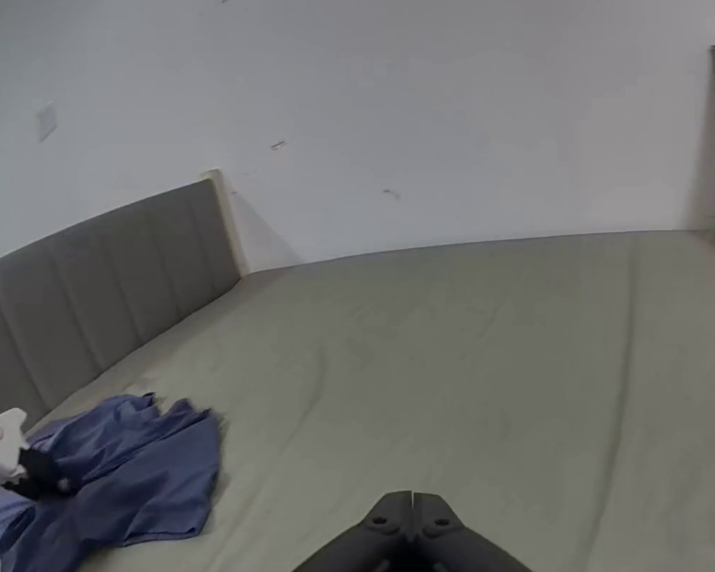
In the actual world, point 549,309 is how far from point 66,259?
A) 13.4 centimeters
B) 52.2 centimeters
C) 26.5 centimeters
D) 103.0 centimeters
D)
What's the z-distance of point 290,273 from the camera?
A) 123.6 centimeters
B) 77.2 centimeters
A)
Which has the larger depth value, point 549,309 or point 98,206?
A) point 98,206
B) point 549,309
A)
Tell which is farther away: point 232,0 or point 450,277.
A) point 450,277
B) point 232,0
B)
